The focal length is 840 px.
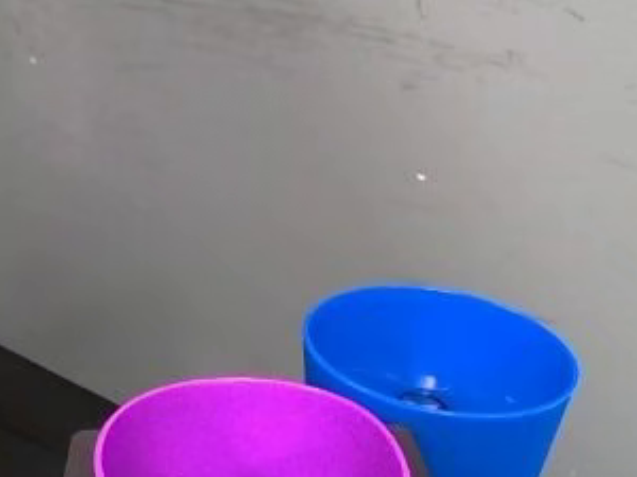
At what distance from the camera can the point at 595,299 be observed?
24.35 inches

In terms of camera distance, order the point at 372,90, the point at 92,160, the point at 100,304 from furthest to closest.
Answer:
1. the point at 100,304
2. the point at 92,160
3. the point at 372,90

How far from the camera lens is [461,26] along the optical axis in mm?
579

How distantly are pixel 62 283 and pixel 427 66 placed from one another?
1.641 ft

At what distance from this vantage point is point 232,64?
2.225ft

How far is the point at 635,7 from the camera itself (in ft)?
1.73

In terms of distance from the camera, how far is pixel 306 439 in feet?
0.53

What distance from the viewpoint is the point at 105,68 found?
0.74 meters

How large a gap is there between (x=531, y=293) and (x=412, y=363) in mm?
425

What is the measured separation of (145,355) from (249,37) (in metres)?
0.39

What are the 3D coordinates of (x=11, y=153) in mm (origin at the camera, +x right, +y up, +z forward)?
(-327, 90, 855)

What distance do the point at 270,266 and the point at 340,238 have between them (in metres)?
0.08

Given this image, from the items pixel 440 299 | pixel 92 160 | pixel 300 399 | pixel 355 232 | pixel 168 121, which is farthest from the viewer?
pixel 92 160

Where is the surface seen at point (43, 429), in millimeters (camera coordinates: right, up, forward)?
(-143, -100, 425)

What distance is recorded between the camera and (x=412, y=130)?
628 millimetres

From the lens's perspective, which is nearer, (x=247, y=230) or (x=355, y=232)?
(x=355, y=232)

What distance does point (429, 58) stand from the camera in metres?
0.60

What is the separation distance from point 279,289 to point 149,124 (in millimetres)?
190

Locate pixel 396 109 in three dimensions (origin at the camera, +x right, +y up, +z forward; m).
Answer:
(0.055, 0.096, 0.627)

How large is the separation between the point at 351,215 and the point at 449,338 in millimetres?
453

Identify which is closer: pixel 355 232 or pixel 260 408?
pixel 260 408

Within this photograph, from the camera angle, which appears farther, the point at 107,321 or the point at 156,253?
the point at 107,321

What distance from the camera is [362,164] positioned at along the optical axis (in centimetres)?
66.0
